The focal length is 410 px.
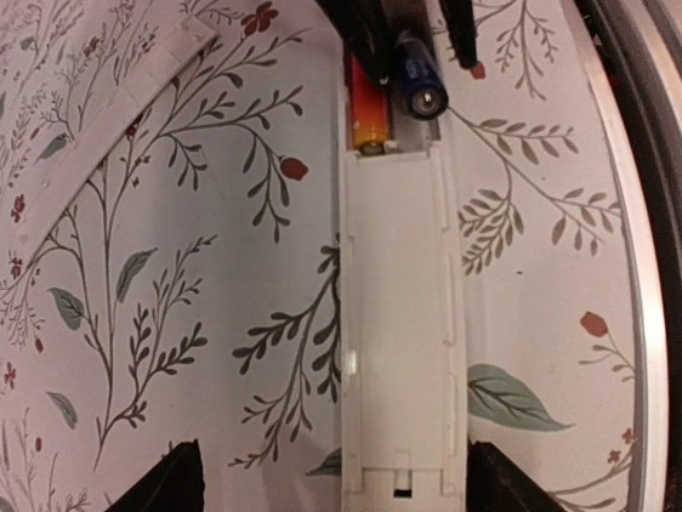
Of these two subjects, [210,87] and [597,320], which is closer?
[597,320]

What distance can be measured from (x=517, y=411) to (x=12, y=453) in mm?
236

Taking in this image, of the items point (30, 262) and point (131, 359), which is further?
point (30, 262)

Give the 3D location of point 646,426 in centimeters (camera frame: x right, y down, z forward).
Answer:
(8.6, 4.8, 8.8)

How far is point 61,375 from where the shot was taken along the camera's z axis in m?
0.150

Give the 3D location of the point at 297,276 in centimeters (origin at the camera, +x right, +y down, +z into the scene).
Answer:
(-1.3, 0.6, 12.6)

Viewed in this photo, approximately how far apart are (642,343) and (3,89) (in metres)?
0.407

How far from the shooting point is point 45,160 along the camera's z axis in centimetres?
18.4

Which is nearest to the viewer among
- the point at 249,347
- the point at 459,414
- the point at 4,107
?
the point at 459,414

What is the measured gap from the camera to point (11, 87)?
0.740ft

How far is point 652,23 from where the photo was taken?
0.349ft

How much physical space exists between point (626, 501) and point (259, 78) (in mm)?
189

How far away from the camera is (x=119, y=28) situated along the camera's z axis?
0.189 m

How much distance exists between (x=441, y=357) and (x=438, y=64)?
96 mm

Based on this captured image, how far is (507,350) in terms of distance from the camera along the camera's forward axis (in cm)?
10.4

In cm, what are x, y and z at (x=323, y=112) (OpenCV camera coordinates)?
(-0.6, -4.9, 13.6)

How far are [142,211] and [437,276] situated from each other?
0.389ft

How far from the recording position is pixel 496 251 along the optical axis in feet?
0.362

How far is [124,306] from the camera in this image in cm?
14.5

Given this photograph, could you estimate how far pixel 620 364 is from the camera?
0.094 meters

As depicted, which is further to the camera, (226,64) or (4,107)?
(4,107)

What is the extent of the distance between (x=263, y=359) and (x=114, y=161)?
114mm

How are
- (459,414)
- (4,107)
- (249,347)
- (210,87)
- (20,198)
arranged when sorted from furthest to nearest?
(4,107) > (20,198) > (210,87) > (249,347) > (459,414)
